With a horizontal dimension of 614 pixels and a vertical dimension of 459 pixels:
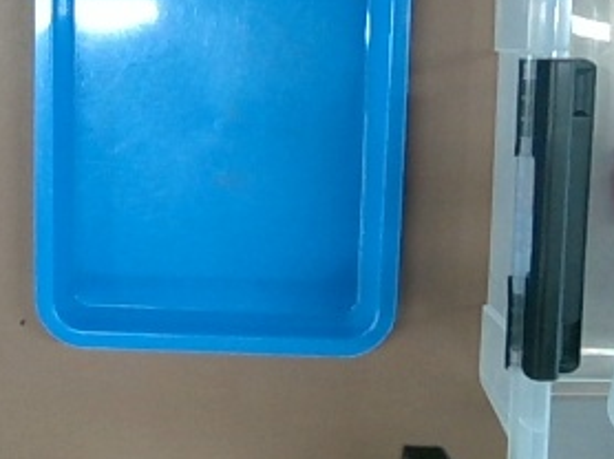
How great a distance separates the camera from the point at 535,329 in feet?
1.654

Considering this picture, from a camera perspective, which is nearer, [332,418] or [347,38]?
[347,38]

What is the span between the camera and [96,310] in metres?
0.649

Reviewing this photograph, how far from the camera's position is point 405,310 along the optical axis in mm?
672

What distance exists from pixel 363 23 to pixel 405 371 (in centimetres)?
26.7

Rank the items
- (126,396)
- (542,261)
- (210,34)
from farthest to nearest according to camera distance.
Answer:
(126,396) → (210,34) → (542,261)

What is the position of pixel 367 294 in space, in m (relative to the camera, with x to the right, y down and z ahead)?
(0.044, 0.048, 0.655)

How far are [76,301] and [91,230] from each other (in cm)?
5.6

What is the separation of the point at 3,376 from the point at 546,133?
1.448 ft

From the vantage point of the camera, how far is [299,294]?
66.3cm

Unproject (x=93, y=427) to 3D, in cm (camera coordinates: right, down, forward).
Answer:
(-16.8, 15.6, 67.0)

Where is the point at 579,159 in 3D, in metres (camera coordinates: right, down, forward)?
(0.146, -0.039, 0.483)

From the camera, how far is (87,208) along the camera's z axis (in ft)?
2.093

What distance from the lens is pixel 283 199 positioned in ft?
2.128

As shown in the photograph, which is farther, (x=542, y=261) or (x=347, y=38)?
(x=347, y=38)

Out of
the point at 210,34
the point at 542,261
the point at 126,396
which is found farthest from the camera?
the point at 126,396

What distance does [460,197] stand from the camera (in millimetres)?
659

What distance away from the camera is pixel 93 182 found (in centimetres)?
63.5

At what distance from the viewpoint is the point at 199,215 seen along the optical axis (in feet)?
2.121

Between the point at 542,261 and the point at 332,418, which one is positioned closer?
the point at 542,261

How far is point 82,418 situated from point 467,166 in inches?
13.94

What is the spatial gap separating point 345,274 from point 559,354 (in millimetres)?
195
